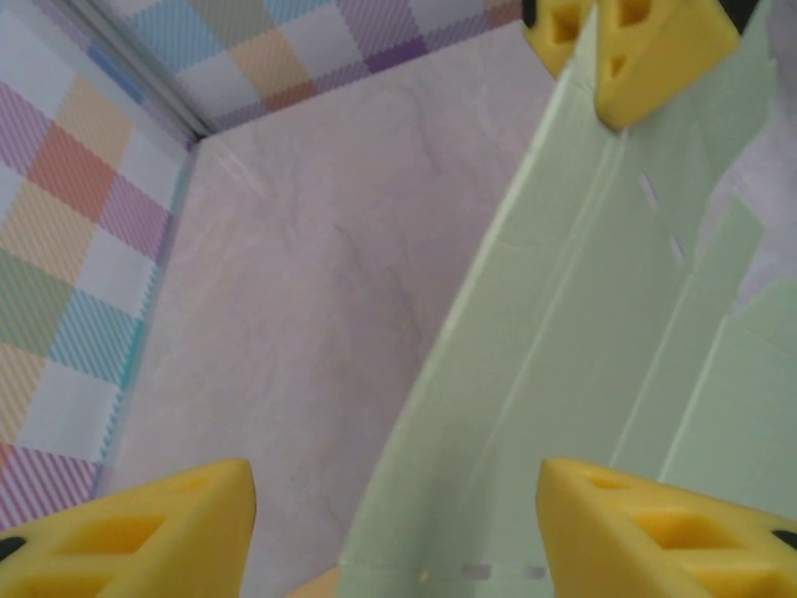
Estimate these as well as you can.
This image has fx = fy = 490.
How much space is there between your fingertips and the green sheet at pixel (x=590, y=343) (inches)? Answer in JSON. -> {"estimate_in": 3.9}
